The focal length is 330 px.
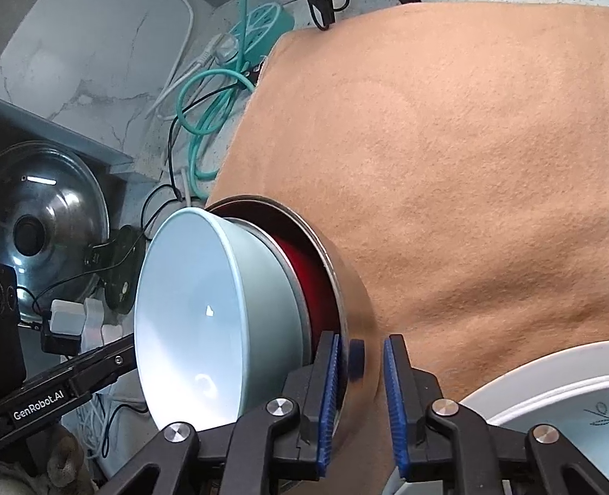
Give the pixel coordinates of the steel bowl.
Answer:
(350, 305)

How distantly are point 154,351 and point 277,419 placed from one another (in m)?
0.111

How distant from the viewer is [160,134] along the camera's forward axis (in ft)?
1.465

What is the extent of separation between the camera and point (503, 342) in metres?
0.130

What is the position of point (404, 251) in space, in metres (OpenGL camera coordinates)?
(0.053, -0.002, -0.172)

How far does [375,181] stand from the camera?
19.3 centimetres

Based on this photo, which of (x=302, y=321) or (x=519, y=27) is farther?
(x=519, y=27)

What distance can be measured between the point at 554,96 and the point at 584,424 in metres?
0.168

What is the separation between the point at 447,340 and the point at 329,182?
0.401 ft

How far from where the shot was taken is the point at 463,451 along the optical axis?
0.055 meters

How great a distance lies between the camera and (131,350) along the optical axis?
0.168 metres

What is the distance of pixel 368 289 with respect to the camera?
18.1 centimetres

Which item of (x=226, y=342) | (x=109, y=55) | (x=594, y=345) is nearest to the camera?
(x=594, y=345)

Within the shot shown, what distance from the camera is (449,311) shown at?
0.492ft

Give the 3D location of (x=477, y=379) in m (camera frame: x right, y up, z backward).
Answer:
(0.080, -0.063, -0.134)

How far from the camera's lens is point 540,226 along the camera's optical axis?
0.129 m

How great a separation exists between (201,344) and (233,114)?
1.018ft

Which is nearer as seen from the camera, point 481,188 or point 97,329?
point 481,188
